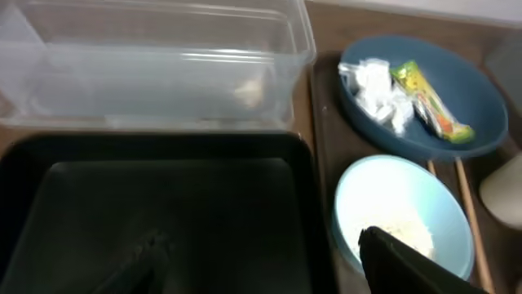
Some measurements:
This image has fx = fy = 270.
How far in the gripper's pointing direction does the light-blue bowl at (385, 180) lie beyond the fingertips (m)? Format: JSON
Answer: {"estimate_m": 0.156}
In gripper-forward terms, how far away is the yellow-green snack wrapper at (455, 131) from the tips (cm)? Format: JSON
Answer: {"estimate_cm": 23.0}
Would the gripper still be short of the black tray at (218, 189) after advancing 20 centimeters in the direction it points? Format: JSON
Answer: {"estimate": false}
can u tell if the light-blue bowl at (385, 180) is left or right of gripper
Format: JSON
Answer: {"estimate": "right"}
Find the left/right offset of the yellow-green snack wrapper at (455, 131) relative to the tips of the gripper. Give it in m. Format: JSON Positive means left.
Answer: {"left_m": -0.238}
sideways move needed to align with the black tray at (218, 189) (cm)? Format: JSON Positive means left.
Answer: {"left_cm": 4.5}
